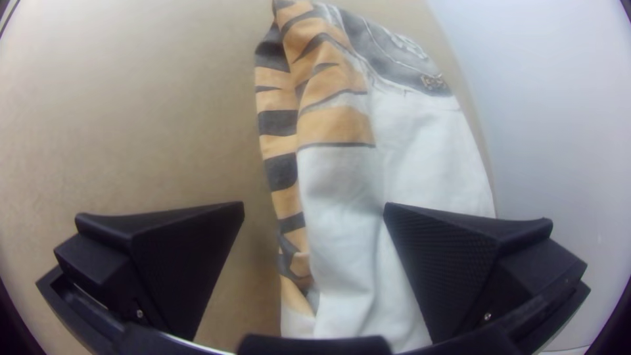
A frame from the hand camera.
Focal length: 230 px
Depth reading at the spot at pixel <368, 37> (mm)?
126 millimetres
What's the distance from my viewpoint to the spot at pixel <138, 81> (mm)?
103 millimetres
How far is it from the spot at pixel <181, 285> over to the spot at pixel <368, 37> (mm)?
154 millimetres
